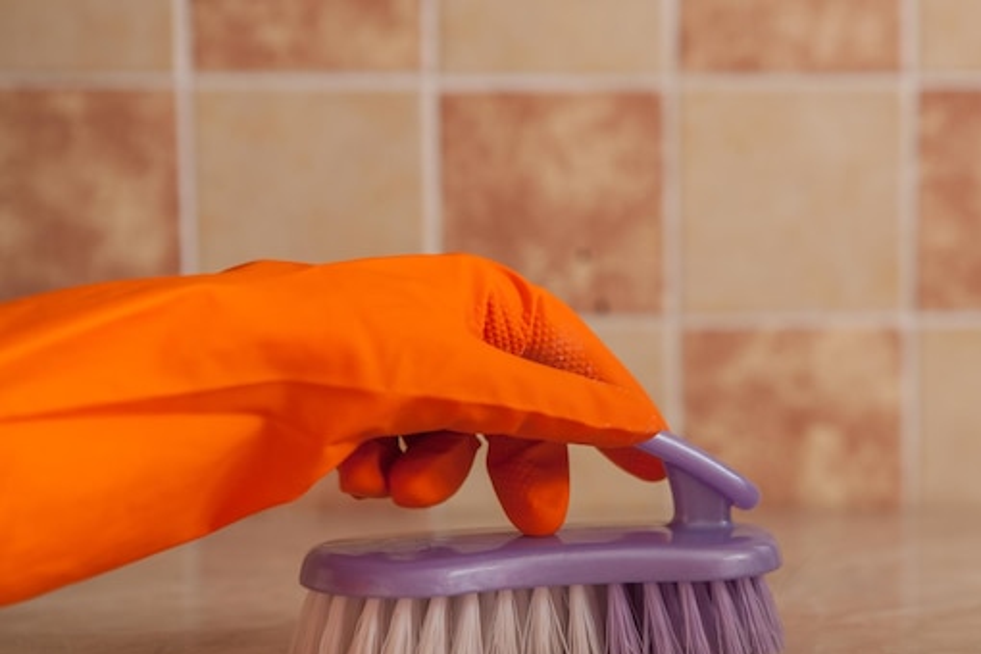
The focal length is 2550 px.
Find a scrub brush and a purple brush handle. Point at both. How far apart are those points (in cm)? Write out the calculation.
Scrub brush: pixel (547, 595), depth: about 76.3 cm
Purple brush handle: pixel (570, 549), depth: about 76.2 cm
Gap in the image plane: about 1.6 cm
Depth gap = 76.3 - 76.2 = 0.1 cm
Total distance = sqrt(gap in the image plane^2 + depth gap^2) = sqrt(1.6^2 + 0.1^2) = 1.6 cm
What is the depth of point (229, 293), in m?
0.703
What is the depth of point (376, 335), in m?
0.712
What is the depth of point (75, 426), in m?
0.682
